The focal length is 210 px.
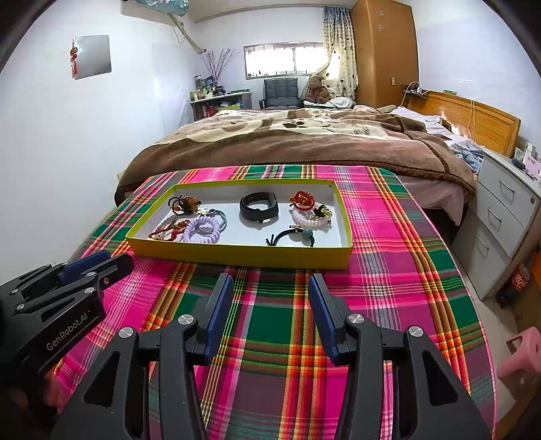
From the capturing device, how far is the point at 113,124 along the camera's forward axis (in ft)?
3.879

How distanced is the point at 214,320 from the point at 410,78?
8.530ft

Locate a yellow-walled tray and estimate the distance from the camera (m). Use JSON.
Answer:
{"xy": [237, 258], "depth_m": 0.217}

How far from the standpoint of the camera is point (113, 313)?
0.572ft

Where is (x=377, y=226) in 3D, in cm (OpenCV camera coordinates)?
(15.1, 0.0, 26.0)

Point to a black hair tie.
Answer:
[291, 235]

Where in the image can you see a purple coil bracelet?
(202, 229)

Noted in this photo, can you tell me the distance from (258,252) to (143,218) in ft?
0.631

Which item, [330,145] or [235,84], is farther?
[235,84]

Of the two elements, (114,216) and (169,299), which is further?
(114,216)

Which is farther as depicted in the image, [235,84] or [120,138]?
[235,84]

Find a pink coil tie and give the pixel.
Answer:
[308, 222]

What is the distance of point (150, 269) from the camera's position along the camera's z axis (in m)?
0.230

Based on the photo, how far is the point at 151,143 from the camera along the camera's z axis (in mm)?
1708

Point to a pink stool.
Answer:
(521,355)

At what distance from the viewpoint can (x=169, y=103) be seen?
6.119 ft

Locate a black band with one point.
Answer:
(259, 207)

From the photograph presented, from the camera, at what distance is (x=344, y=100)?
220.8 centimetres

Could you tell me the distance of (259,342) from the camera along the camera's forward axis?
6.14 inches

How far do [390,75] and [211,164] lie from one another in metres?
2.129

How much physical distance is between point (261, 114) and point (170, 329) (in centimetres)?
153.3

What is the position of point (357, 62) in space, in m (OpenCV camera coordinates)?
(1.150, -2.145, 1.885)

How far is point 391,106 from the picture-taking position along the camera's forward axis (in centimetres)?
161.3
